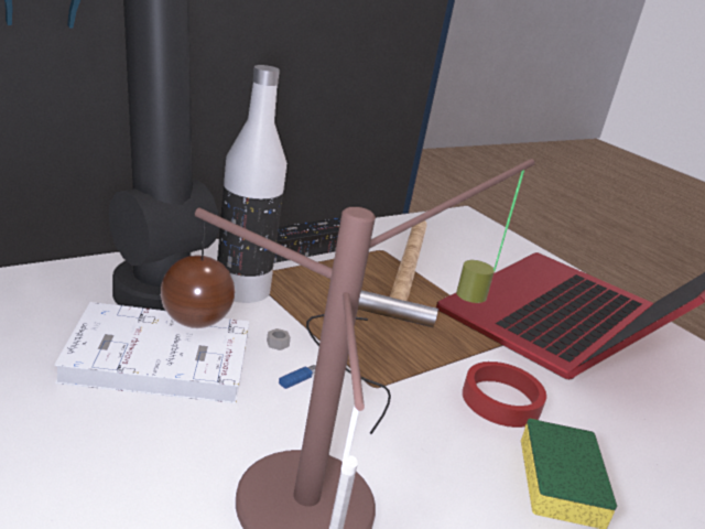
Q: Camera distance of the plug at pixel x=296, y=377? Report lengths in mm. No need to be exact.
A: 804 mm
Q: Please report the distance between the lens and the nut at pixel x=278, y=338. Report lengths in mm. No need to be exact.
A: 861 mm
Q: Straight-line distance, the ball at pixel x=197, y=292 to the plug at pixel x=296, y=377? Report lengths in mm. No need to be exact.
A: 247 mm
Q: In the actual world, the spot at x=571, y=305 is how far from the hammer at pixel x=402, y=288? Report lengths in mm. No need to be exact.
A: 265 mm
Q: Hey, which is nearer the camera, the ball at pixel x=197, y=292 or the hammer at pixel x=402, y=288?
A: the ball
Q: Taking 1500 mm as the threshold, is the spot at x=116, y=351 beyond it from the camera? (yes/no)
A: no
Q: camera to the spot at x=262, y=459 distance pls
Report lengths in mm. No need to be exact.
A: 673 mm
Q: Between the nut at pixel x=278, y=338 and the spot at x=245, y=180, what's the distance? Report lengths in mm. No need to be exact.
A: 197 mm
